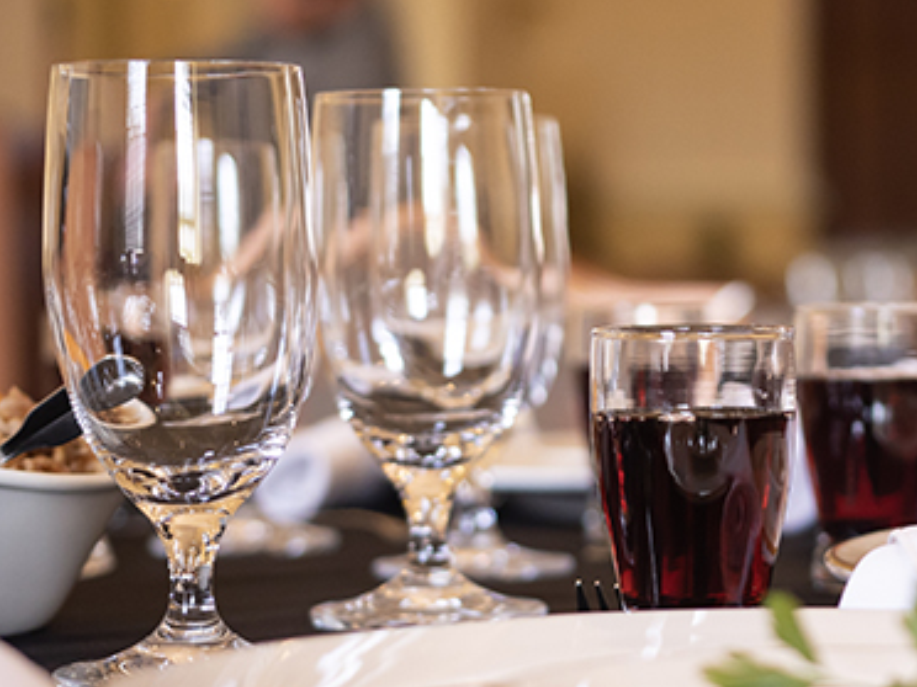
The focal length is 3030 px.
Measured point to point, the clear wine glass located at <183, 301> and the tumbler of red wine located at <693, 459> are 14.7 centimeters apart.
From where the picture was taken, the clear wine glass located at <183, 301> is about 81.7 centimeters away.
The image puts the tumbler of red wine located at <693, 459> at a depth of 85.1 centimeters.
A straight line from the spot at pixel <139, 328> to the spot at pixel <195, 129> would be 5.6 centimeters long.
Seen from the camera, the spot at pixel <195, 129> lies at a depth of 81.3 centimeters.
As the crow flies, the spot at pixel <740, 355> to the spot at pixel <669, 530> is 5.4 centimeters.
